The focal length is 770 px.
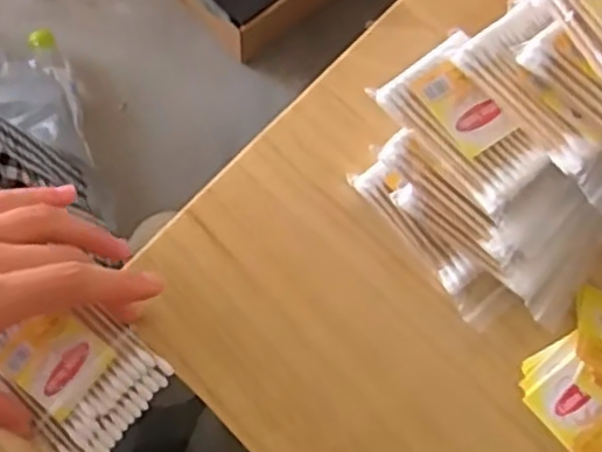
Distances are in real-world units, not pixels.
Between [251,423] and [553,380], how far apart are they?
0.142 meters

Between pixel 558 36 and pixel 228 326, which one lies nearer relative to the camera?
pixel 558 36

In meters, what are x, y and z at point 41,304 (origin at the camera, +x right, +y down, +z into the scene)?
(-0.104, 0.031, 0.300)

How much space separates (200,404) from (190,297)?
0.166 feet

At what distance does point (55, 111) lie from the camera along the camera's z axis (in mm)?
758

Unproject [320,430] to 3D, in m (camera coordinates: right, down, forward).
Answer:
(0.008, 0.095, 0.361)

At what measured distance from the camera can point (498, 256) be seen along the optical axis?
1.126ft

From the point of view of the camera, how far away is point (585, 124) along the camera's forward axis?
1.074 feet

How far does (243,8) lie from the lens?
0.907m

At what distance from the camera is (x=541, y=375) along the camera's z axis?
36.9 cm

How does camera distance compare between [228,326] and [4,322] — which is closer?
[4,322]

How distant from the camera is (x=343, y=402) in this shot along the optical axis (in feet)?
1.195

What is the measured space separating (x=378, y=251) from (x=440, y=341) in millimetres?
52

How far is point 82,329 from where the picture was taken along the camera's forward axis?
35.8 cm

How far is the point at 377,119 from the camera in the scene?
0.403m

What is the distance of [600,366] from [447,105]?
0.137 meters

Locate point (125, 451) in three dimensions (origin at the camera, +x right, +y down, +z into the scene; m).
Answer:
(-0.082, 0.104, 0.352)

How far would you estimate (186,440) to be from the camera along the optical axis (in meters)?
0.357

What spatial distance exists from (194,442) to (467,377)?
13.1cm

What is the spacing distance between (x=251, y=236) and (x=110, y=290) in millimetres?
88
